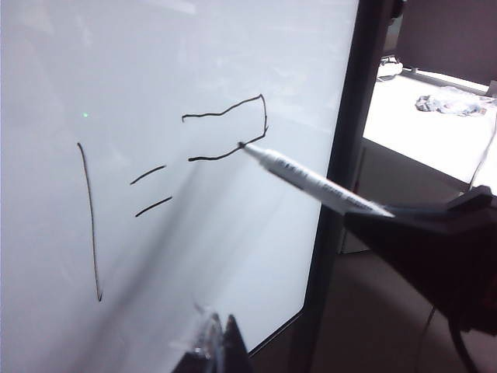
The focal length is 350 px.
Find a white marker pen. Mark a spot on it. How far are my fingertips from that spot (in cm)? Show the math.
Where the fingertips would meet: at (220, 328), depth ≈ 9.5 cm
White marker pen: at (340, 200), depth ≈ 22.6 cm
Forward = object depth - fingertip depth = 22.6 - 9.5 = 13.1 cm
Right of the fingertips ≈ 6.4 cm
Down from the fingertips ≈ -3.0 cm
Total distance = √(forward² + right² + down²) = √(13.1² + 6.4² + (-3.0)²) = 14.9 cm
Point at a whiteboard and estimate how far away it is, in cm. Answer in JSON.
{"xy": [104, 77], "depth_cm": 19.9}
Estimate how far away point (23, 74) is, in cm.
17.2
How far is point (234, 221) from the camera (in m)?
0.337
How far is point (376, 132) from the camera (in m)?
0.948
